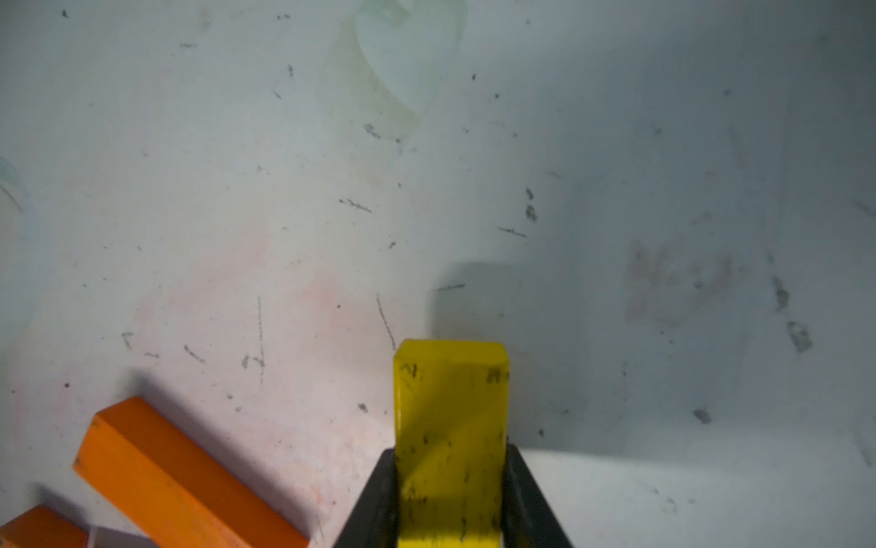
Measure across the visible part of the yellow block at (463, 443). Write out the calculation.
Actual size ≈ 2.8 cm
Opposite edges: (396, 443), (505, 443)
Size in the image = 505 − 396 = 109 px
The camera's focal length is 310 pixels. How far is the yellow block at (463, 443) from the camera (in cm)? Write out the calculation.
Depth = focal length × actual size / size in the image = 310 × 2.8 / 109 = 8.0 cm
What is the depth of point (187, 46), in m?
0.105
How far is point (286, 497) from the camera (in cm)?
12.0
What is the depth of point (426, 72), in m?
0.092
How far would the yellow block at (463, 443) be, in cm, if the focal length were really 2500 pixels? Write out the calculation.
Depth = focal length × actual size / size in the image = 2500 × 2.8 / 109 = 64.2 cm
